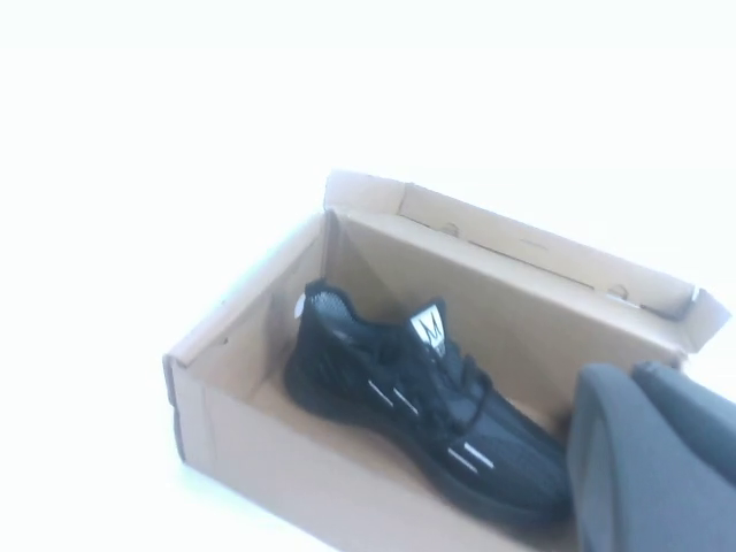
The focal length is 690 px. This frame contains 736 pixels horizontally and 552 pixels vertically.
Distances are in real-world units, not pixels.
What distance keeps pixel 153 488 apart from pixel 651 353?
38.6 centimetres

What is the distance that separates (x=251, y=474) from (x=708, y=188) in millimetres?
525

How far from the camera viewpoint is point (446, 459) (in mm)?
510

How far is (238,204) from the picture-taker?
0.798 meters

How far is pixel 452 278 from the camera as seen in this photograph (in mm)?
575

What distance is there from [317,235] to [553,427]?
0.257 metres

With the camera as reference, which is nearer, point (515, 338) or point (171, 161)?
point (515, 338)

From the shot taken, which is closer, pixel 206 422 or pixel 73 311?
pixel 206 422

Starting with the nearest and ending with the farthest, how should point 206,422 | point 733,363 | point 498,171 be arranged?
point 206,422 → point 733,363 → point 498,171

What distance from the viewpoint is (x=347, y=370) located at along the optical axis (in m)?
0.535

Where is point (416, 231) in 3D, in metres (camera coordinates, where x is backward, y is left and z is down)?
(-0.584, -0.050, -0.044)

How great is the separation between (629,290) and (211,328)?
315mm

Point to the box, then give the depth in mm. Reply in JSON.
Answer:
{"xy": [265, 455], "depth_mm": 479}

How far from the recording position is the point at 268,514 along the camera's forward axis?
0.518 metres

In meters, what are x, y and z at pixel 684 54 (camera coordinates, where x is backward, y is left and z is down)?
(-0.638, -0.298, -0.209)

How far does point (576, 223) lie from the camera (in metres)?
0.773

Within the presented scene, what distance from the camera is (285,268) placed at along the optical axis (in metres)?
0.544

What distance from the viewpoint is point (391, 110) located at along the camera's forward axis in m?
0.832
